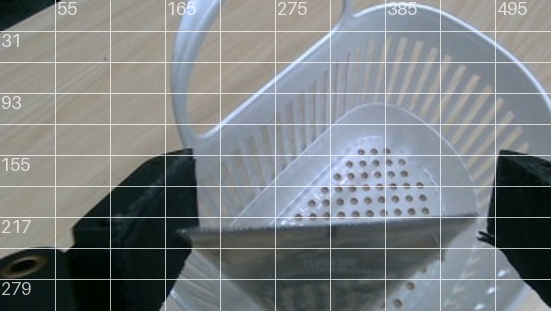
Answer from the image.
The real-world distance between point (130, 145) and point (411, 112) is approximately 184 millimeters.
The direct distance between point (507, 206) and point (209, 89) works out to 232 millimeters.
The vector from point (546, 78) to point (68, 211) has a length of 343 millimeters.
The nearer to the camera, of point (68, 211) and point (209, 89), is point (68, 211).
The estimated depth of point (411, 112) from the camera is 221 millimeters.
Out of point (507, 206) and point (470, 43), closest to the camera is point (507, 206).
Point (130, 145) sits 267 millimeters from the camera.
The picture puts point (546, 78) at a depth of 270 millimeters.
